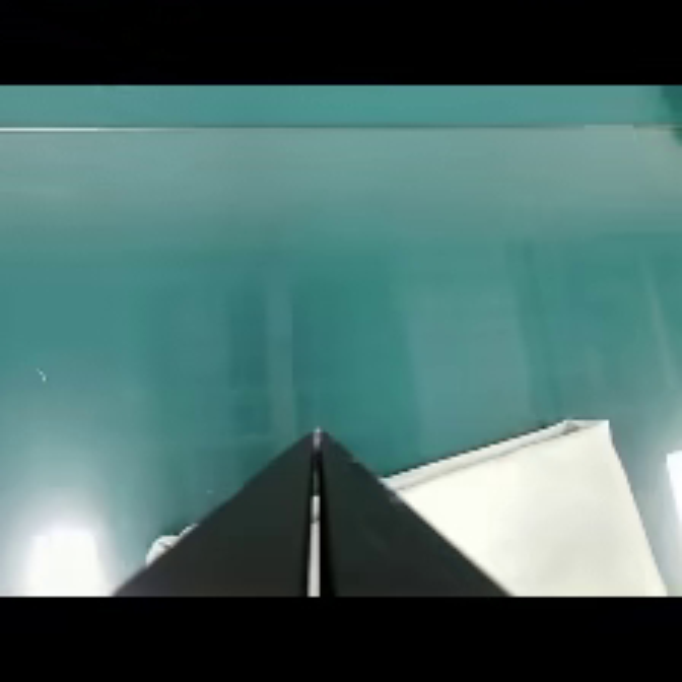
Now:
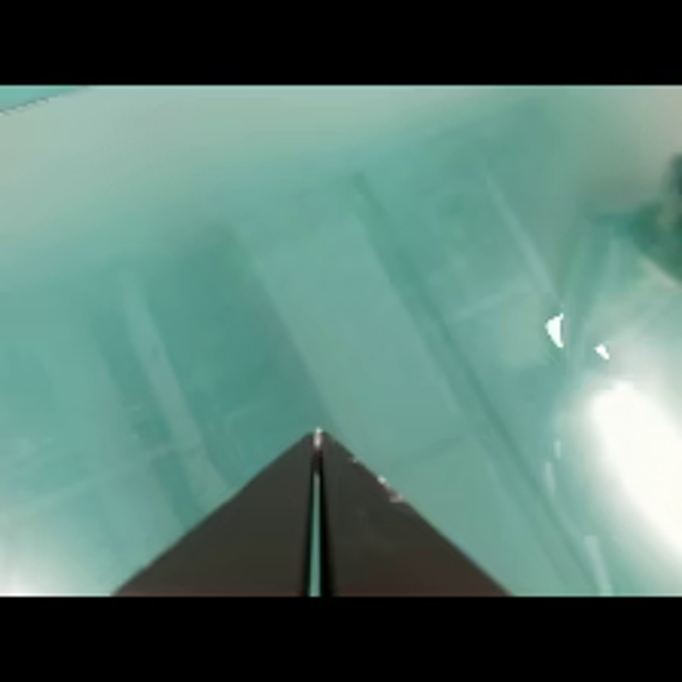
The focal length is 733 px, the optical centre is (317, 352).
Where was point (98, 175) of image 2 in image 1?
[450, 213]
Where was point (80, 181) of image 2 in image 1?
[433, 214]
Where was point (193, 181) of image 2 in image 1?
[529, 243]
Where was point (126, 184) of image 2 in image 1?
[471, 229]
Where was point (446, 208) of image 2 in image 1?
out of view
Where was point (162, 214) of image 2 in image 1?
[496, 266]
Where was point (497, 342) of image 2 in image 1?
out of view
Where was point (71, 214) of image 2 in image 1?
[419, 242]
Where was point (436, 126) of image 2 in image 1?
out of view
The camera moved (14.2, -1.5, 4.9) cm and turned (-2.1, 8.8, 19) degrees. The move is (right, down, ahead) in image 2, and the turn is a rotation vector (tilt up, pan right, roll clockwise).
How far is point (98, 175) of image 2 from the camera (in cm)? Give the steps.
Same point in image 1: (450, 213)
Lens distortion: small
With the camera's turn undone = (450, 213) rotated by (2.1, -8.8, -19) degrees = (282, 170)
Parallax in x = 282 - 98 = 184 px
Pixels from centre = 282 - 317 = -35 px
Depth = (focal length · move right - pixels from centre · move ahead) / parallax = (733 · 14.2 - (-35) · 4.9) / 184 = (10408.6 - (-171.5)) / 184 = 10580.1 / 184 = 57.5 cm
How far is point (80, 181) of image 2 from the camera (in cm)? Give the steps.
Same point in image 1: (433, 214)
Lens distortion: small
With the camera's turn undone = (433, 214) rotated by (2.1, -8.8, -19) degrees = (266, 176)
Parallax in x = 266 - 80 = 186 px
Pixels from centre = 266 - 317 = -51 px
Depth = (focal length · move right - pixels from centre · move ahead) / parallax = (733 · 14.2 - (-51) · 4.9) / 186 = (10408.6 - (-249.9)) / 186 = 10658.5 / 186 = 57.3 cm
